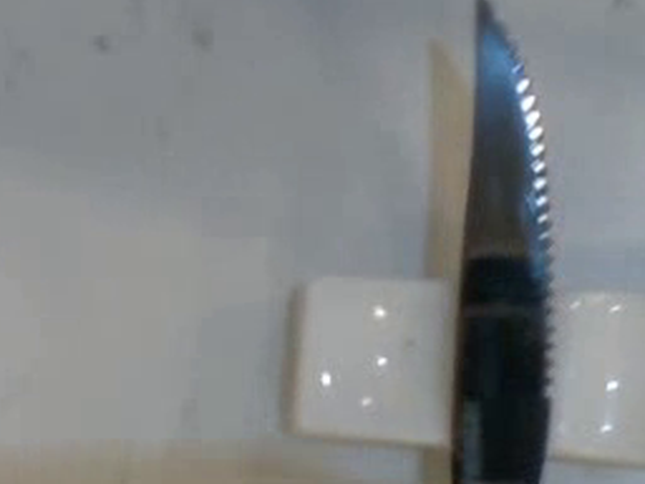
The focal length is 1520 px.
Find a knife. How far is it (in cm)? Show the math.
Pixel: (500, 374)
Edges: (455, 452), (546, 453)
Span in the image = sqrt((546 - 455)^2 + (453 - 452)^2) = 91 px
Physical span ≈ 1.6 cm
Distance from the camera = focal length * physical span / span in the image = 1520 * 1.6 / 91 = 26.7 cm
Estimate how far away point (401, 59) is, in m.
0.302
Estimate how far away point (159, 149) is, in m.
0.310
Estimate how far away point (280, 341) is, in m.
0.304
